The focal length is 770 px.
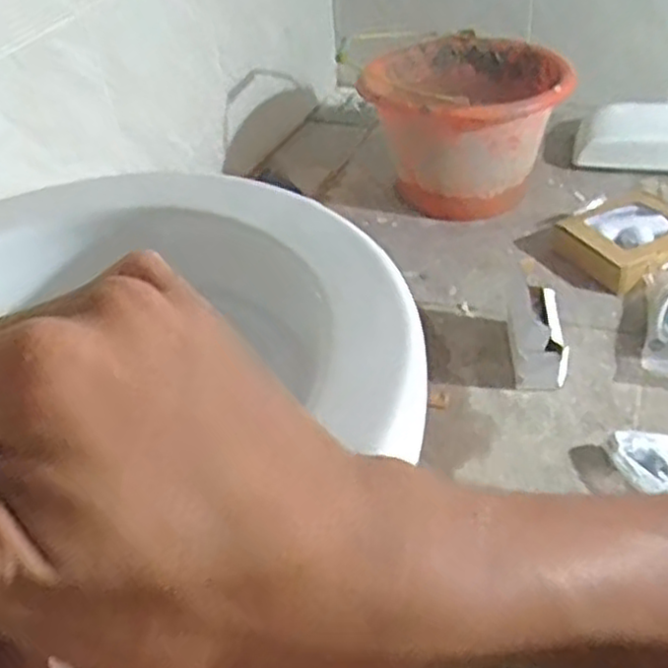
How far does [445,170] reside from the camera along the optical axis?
1.046m

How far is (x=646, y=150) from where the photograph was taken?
3.764 feet

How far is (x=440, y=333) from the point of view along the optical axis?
919mm

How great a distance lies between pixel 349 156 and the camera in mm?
1335

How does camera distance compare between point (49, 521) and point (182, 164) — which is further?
point (182, 164)

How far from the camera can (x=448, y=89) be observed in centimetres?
117.7

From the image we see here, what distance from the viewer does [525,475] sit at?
75.7 cm

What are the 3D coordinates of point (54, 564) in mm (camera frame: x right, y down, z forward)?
(-52, 43, 143)

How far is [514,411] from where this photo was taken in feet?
2.648

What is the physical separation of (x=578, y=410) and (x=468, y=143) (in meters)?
0.386

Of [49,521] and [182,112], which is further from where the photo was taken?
[182,112]

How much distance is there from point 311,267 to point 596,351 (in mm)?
545

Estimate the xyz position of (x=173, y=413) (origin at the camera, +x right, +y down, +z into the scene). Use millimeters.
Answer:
(-33, 17, 161)

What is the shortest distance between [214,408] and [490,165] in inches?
36.23

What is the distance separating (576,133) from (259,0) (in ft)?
1.825

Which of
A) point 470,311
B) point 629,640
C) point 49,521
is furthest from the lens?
point 470,311

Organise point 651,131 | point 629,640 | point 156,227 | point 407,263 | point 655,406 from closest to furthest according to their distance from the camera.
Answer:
1. point 629,640
2. point 156,227
3. point 655,406
4. point 407,263
5. point 651,131

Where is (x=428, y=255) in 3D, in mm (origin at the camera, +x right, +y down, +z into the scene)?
(128, -106, 1035)

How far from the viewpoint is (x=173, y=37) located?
1.042m

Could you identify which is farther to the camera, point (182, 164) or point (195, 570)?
point (182, 164)

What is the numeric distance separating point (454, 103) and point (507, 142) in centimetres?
10.5

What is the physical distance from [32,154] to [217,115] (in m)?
0.380

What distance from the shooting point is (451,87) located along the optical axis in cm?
117.7
